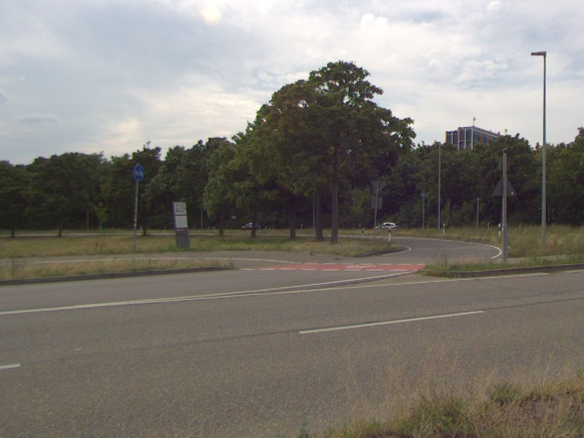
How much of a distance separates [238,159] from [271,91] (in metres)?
20.8

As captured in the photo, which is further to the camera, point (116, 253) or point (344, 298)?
point (116, 253)

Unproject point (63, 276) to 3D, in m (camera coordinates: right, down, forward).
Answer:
(-5.59, 1.35, 14.45)

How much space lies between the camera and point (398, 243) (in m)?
31.2

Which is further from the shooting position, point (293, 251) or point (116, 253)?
point (293, 251)

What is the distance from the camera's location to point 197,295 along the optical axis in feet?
33.3

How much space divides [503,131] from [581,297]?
199ft

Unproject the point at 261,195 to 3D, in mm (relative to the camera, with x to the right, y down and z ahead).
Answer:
(-2645, -2075, 49710)

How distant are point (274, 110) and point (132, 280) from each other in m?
20.1

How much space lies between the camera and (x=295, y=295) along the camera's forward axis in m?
9.83

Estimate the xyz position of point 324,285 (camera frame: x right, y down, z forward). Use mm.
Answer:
(715, 1337, 11310)

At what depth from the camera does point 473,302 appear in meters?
8.39

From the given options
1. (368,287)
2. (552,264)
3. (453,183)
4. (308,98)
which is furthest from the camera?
(453,183)

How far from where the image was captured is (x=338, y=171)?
3720 cm

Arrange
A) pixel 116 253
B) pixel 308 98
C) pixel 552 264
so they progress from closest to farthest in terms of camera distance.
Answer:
1. pixel 552 264
2. pixel 116 253
3. pixel 308 98

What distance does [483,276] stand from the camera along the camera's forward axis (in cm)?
1188

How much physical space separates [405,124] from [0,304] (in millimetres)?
27519

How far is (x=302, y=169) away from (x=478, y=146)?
42.4 metres

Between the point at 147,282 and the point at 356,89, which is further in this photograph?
the point at 356,89

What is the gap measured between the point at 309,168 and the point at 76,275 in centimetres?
1682

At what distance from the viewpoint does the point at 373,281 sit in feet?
38.1

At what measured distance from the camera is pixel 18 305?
9779mm

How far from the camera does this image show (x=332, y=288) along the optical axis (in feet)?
34.8
